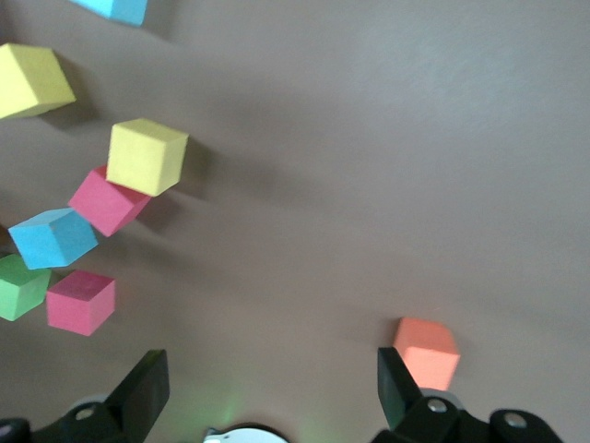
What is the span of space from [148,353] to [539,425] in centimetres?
13.4

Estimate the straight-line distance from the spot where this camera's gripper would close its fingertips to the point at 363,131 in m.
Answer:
0.298

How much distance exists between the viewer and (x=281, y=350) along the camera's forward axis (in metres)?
0.528

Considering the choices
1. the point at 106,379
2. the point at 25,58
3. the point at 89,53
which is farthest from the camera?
the point at 106,379

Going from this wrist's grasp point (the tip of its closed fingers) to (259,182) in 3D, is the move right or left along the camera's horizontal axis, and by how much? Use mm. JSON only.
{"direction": "left", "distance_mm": 35}

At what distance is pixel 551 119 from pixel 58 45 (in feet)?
1.799

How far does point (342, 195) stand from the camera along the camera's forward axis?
0.429m

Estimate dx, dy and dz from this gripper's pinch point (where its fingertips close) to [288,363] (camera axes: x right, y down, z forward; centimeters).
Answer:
(-0.3, 15.1, 37.3)

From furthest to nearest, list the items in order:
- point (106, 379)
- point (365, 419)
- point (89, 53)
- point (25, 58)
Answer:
point (106, 379) → point (365, 419) → point (89, 53) → point (25, 58)

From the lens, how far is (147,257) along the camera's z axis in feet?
1.631

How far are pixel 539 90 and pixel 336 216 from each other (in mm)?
249

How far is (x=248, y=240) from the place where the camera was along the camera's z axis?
0.468 metres

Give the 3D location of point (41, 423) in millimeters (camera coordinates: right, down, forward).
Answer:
(-474, 372, 659)

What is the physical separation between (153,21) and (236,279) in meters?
0.323

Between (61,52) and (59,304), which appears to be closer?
(61,52)

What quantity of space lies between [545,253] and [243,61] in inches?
16.38

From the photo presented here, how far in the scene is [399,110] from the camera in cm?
38.6

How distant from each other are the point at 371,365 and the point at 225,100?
0.413m

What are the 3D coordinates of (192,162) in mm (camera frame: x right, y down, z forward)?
(-129, -74, 437)

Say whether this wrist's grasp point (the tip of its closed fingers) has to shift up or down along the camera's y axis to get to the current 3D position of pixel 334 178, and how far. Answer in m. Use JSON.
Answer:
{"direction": "up", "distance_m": 0.112}

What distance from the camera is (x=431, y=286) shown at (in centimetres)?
46.0

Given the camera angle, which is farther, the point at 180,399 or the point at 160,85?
the point at 180,399

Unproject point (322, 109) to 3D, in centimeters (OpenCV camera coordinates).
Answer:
(2.8, -12.6, 39.5)

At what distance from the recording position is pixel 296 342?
0.520 metres

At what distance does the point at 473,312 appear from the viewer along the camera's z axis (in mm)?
466

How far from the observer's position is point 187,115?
16.39 inches

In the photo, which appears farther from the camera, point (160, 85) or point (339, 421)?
point (339, 421)
